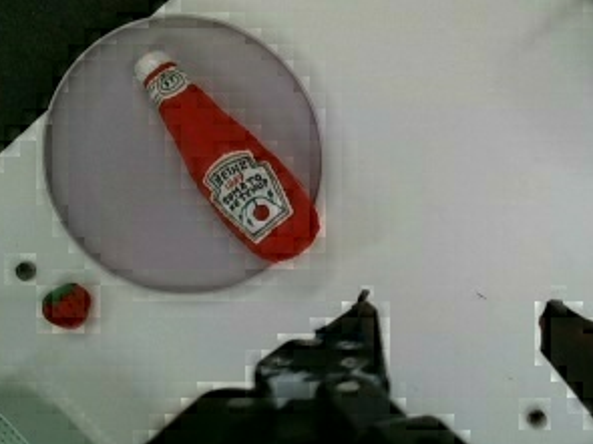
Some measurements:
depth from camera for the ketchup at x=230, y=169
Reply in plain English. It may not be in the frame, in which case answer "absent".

Around 505 millimeters.

